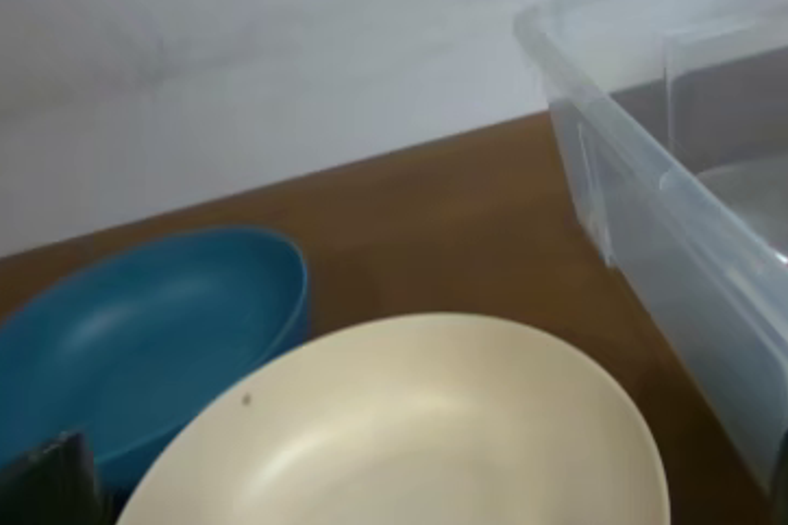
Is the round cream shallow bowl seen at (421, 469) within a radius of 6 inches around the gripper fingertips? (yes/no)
no
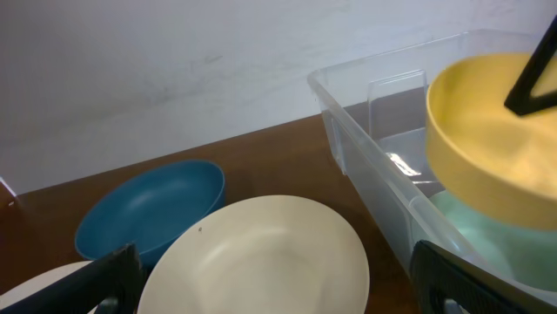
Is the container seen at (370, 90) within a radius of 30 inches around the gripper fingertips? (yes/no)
yes
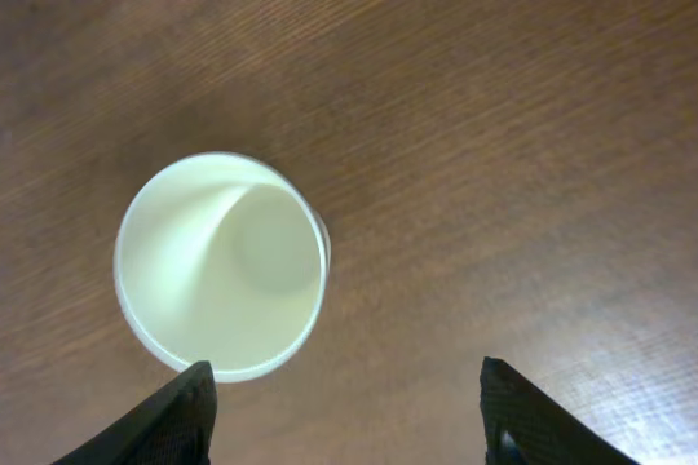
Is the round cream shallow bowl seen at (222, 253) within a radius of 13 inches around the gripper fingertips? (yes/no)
yes
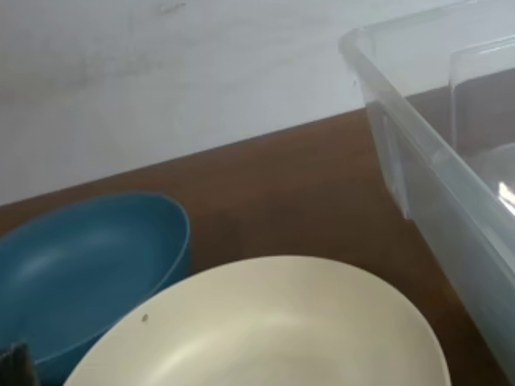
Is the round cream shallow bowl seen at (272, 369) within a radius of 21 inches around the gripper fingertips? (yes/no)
yes
